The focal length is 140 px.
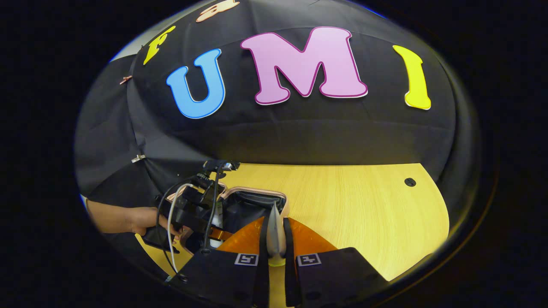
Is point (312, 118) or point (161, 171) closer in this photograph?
point (312, 118)

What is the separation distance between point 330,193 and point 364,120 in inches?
11.80

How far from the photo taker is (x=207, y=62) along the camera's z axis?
341 millimetres

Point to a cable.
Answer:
(168,232)

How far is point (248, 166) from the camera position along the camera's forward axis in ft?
2.333

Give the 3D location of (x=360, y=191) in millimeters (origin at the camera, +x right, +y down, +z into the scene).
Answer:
(291, 128, 392)

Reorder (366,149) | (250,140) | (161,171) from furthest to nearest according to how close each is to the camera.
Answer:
(161,171) > (250,140) > (366,149)

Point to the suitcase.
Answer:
(257, 199)

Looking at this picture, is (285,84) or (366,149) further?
(366,149)

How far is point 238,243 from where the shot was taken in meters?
0.084

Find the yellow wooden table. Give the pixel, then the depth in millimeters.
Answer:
[355, 209], 330 millimeters

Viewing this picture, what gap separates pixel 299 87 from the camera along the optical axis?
356 millimetres

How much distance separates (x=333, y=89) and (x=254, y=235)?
0.428m

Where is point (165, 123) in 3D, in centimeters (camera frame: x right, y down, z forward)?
(-59.8, -21.3, 55.6)

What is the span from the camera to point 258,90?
394mm

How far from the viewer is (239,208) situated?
1.398 feet

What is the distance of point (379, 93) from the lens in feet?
0.941

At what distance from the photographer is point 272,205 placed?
1.273 ft

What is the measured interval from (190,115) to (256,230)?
0.607m

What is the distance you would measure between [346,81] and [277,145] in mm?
374

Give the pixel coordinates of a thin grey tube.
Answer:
(276, 233)
